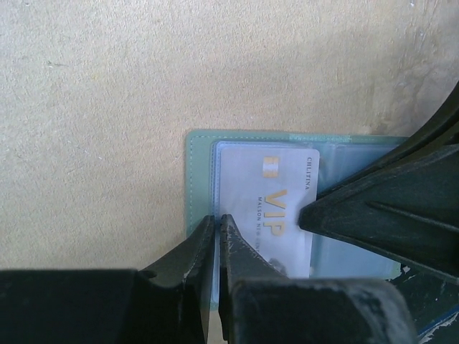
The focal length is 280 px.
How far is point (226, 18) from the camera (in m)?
0.141
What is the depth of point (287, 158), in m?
0.154
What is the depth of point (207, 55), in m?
0.141
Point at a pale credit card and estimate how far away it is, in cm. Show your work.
Position in the image: (268, 182)
Edges: (218, 206), (298, 211)
Size in the image = √((298 − 218)² + (211 − 206)²) = 80 px
Actual size ≈ 4.6 cm
Depth = focal length × actual size ÷ size in the image = 280 × 4.6 ÷ 80 = 16.1 cm
